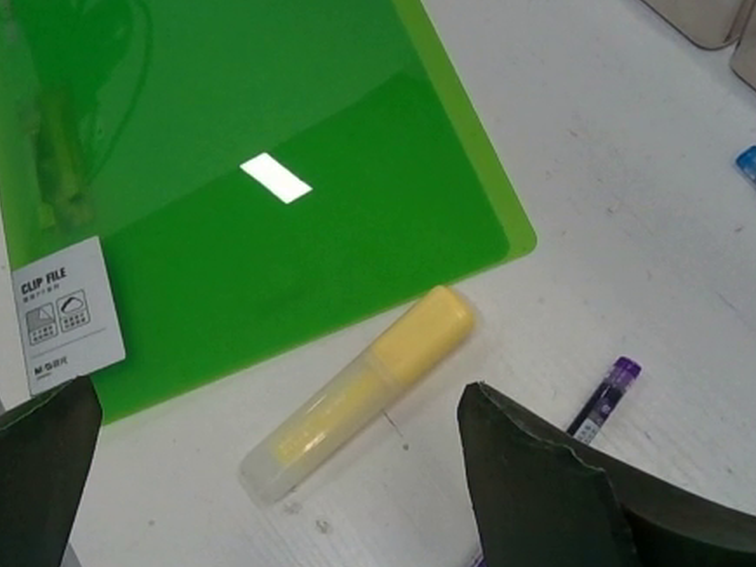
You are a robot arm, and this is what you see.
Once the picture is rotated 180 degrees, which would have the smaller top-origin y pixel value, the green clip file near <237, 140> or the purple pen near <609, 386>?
the purple pen
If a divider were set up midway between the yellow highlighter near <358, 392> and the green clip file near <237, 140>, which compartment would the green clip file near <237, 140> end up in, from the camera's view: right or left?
left
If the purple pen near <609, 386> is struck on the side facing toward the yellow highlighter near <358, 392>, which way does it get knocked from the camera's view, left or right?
right
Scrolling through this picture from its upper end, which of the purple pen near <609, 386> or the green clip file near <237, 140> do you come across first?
the green clip file
